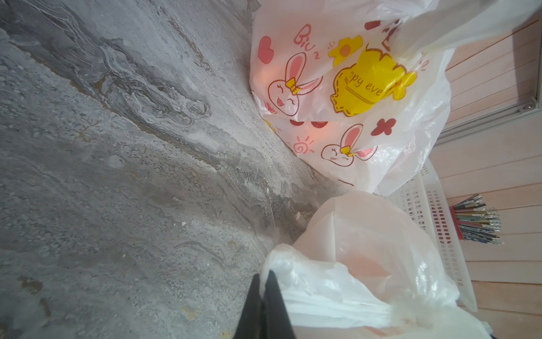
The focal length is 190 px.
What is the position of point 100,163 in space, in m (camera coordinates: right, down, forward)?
(-0.126, -0.007, 0.144)

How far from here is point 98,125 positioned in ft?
0.49

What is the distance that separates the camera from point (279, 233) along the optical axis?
0.791 feet

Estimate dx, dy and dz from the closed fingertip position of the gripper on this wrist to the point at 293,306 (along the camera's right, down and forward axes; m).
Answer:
(0.015, 0.019, 0.010)

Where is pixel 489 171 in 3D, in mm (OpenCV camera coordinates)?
(691, -6, 587)

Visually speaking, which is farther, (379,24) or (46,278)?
(379,24)

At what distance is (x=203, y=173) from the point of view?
0.20 metres

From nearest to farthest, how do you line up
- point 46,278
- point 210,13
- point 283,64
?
1. point 46,278
2. point 283,64
3. point 210,13

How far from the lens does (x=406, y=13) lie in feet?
0.55

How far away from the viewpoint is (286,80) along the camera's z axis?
0.23 m

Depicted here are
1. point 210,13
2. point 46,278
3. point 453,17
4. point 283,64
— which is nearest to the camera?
point 46,278

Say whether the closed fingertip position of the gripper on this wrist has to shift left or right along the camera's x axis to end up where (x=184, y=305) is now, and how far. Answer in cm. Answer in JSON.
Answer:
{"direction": "left", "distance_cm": 6.6}

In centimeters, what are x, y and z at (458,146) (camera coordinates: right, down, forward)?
(66.6, -8.8, 65.4)

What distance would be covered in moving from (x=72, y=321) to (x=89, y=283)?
19 mm

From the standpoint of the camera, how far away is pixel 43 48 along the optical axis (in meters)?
0.14

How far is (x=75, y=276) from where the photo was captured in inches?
4.74

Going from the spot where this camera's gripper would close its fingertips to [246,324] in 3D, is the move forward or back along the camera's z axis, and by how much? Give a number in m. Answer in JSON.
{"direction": "back", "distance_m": 0.031}

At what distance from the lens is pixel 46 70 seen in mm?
139

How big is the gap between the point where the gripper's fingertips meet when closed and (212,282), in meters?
0.10

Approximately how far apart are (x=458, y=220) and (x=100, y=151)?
763 mm

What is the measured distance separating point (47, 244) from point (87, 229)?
1.9 centimetres

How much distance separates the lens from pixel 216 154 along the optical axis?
8.38 inches

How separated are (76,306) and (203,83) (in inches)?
8.34

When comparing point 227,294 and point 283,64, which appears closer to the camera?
point 227,294

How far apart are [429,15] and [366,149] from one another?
0.408 ft

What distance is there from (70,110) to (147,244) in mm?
110

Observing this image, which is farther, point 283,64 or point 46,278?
point 283,64
